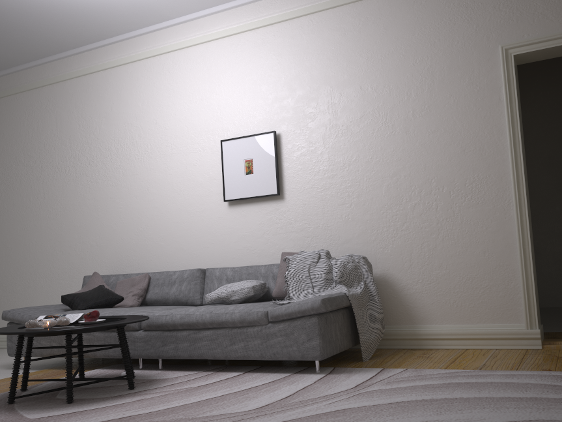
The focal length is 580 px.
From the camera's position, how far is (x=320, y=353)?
144 inches

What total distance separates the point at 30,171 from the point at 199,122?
234 centimetres

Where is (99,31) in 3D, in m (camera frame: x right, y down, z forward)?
(-1.83, -1.81, 5.98)

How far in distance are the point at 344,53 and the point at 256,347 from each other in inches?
102

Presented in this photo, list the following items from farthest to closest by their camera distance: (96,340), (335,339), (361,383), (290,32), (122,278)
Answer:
(122,278) > (290,32) > (96,340) > (335,339) > (361,383)

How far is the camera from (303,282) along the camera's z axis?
439cm

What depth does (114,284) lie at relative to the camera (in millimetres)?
5539

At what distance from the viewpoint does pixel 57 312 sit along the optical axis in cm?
511

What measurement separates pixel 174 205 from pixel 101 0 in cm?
196

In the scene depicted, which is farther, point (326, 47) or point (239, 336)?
point (326, 47)

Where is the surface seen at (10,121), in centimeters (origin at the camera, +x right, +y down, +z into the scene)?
(-314, -104, 689)

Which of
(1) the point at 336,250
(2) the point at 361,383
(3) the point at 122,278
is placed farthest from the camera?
(3) the point at 122,278

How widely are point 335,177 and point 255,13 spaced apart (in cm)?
175

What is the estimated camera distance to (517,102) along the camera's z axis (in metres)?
4.25

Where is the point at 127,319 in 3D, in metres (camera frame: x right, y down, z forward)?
(-0.97, 0.69, 3.70)

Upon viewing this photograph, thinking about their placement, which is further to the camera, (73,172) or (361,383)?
(73,172)

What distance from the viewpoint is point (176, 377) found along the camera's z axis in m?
3.92

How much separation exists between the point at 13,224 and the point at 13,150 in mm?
853

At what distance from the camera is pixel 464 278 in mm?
4357

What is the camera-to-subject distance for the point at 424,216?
14.9ft

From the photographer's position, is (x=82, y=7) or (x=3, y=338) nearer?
(x=82, y=7)

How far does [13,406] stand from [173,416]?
45.1 inches

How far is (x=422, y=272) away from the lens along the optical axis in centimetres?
451
